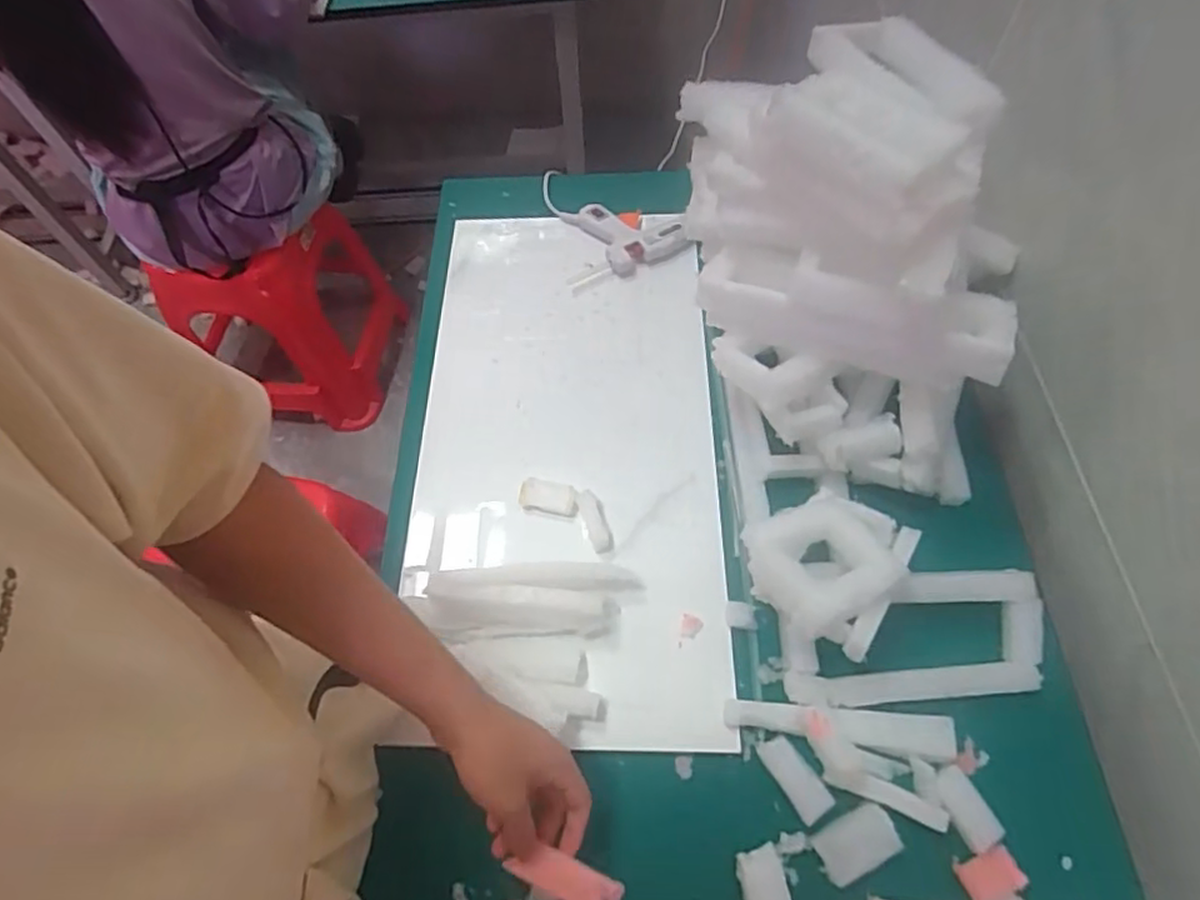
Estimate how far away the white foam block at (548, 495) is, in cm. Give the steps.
Edges: (518, 495), (578, 506)
Actual size ≈ 5.8 cm
Size in pixels = √((578 − 518)² + (506 − 495)²) = 61 px
Focal length ≈ 700 px
Distance = focal length × actual size / size in pixels = 700 × 5.8 / 61 = 66.6 cm
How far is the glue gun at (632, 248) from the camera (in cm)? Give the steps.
Edges: (576, 274), (690, 243)
Actual size ≈ 14.1 cm
Size in pixels = √((690 − 576)² + (274 − 243)²) = 118 px
Distance = focal length × actual size / size in pixels = 700 × 14.1 / 118 = 83.6 cm
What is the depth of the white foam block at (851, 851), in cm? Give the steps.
Edges: (822, 865), (894, 823)
Actual size ≈ 6.2 cm
Size in pixels = √((894 − 822)² + (865 − 823)²) = 83 px
Distance = focal length × actual size / size in pixels = 700 × 6.2 / 83 = 52.3 cm
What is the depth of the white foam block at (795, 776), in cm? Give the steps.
Edges: (768, 739), (822, 818)
Actual size ≈ 7.4 cm
Size in pixels = √((822 − 768)² + (818 − 739)²) = 96 px
Distance = focal length × actual size / size in pixels = 700 × 7.4 / 96 = 54.0 cm
